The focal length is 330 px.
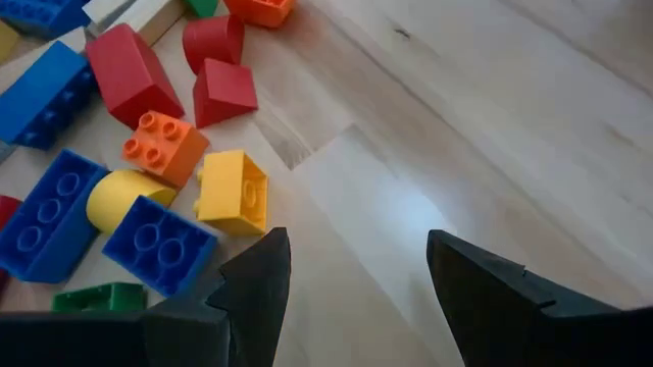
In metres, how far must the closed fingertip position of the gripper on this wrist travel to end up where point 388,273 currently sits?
0.05

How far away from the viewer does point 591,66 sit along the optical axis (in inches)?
6.52

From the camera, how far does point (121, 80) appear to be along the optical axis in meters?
0.18

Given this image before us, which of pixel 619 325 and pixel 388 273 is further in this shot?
pixel 388 273

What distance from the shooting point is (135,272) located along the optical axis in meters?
0.15

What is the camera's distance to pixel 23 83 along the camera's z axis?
191mm

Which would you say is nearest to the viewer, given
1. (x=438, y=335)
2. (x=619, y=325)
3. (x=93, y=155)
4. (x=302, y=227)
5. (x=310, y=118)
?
(x=619, y=325)

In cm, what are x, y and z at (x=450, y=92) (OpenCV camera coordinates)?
(6.2, -4.9, 17.6)

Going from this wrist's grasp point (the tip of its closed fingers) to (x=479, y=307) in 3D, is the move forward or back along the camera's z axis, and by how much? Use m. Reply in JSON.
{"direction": "back", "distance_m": 0.033}

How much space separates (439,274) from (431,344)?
2.25 inches

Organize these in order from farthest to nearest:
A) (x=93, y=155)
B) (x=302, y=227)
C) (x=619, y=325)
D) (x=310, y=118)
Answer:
1. (x=93, y=155)
2. (x=310, y=118)
3. (x=302, y=227)
4. (x=619, y=325)

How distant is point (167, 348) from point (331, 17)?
0.21m

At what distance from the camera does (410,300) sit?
0.14 m

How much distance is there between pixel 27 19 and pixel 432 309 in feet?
1.07

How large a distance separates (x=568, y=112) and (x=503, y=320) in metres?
0.14

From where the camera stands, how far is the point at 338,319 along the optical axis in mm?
148

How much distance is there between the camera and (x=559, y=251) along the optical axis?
0.459ft

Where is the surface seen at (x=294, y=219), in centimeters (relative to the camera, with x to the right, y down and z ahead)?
(-1.9, 1.7, 16.8)

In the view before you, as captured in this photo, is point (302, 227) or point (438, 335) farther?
point (302, 227)

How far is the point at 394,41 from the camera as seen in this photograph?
0.19 metres

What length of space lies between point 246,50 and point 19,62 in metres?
0.16

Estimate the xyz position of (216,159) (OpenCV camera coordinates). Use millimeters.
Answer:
(-52, -12, 151)

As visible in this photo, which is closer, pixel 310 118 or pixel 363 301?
pixel 363 301

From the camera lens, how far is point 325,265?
6.17 inches

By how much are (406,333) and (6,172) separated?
0.870 feet

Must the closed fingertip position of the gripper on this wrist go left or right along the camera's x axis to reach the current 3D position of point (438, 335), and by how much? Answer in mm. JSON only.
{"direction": "right", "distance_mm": 33}

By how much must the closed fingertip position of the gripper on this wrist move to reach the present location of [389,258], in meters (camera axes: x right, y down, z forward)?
(0.015, 0.015, 0.043)
